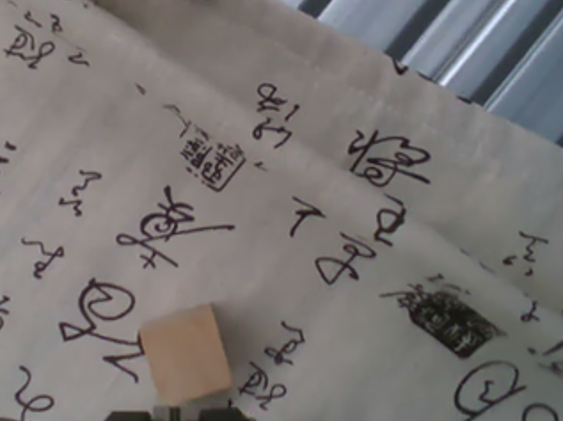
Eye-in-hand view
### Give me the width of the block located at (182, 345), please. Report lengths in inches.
1.1

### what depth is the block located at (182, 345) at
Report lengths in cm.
31.1

